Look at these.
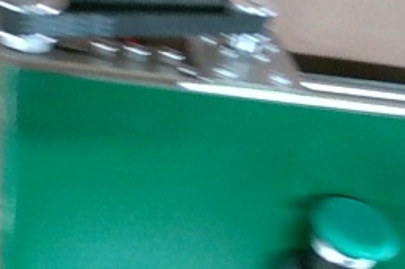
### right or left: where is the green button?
Right

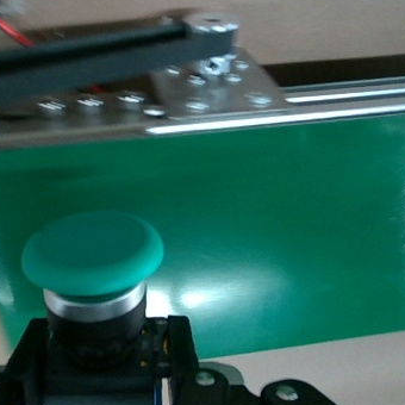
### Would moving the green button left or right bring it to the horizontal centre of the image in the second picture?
Right

